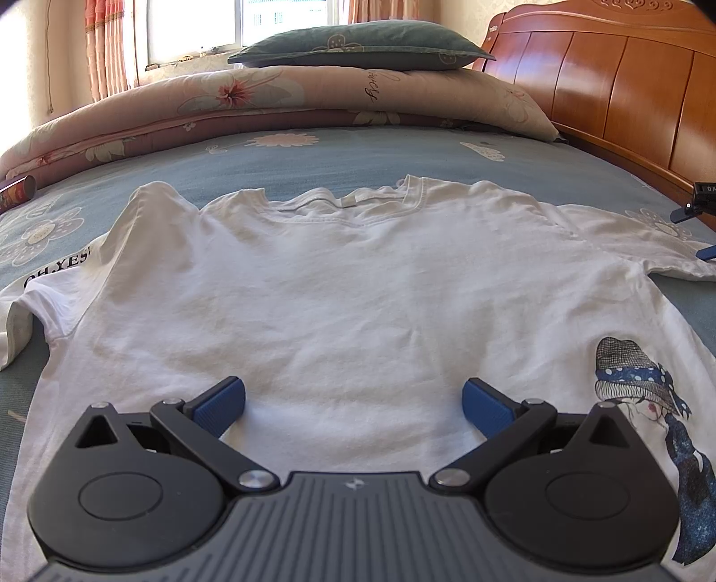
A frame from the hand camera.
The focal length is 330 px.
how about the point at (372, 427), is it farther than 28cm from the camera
no
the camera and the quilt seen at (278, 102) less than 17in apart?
no
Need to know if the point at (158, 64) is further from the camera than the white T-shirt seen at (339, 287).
yes
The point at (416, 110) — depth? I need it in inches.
29.4in
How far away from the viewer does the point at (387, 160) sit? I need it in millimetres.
463mm
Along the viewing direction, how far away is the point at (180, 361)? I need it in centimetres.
15.7cm
